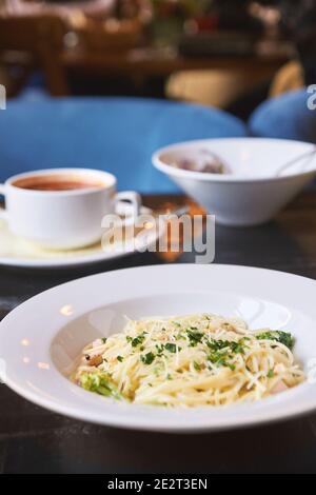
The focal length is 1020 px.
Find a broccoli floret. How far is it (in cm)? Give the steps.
Position in the image: (99, 384)
Edge pixels: (80, 375), (122, 396)
Span in the image = √((122 − 80)² + (396 − 375)²) = 47 px
Real span ≈ 3.3 cm
Depth = focal length × real span / span in the image = 1020 × 3.3 / 47 = 71.6 cm
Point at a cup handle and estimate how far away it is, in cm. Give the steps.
Position in the image: (130, 206)
Edge pixels: (117, 193), (138, 214)
Span in the image = √((138 − 117)² + (214 − 193)²) = 30 px
Real span ≈ 3.2 cm
Depth = focal length × real span / span in the image = 1020 × 3.2 / 30 = 108.8 cm
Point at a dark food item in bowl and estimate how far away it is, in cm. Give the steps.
Position in the image: (202, 163)
Edge pixels: (171, 163), (228, 167)
Span in the image = √((228 − 171)² + (167 − 163)²) = 57 px
Real span ≈ 6.8 cm
Depth = focal length × real span / span in the image = 1020 × 6.8 / 57 = 121.7 cm
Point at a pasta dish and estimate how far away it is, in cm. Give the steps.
Position in the image: (190, 362)
Edge pixels: (76, 369), (295, 362)
Span in the image = √((295 − 76)² + (369 − 362)²) = 219 px
Real span ≈ 15.8 cm
Depth = focal length × real span / span in the image = 1020 × 15.8 / 219 = 73.6 cm
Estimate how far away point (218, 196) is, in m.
1.094
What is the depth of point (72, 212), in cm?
101.7
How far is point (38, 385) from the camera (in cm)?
67.9
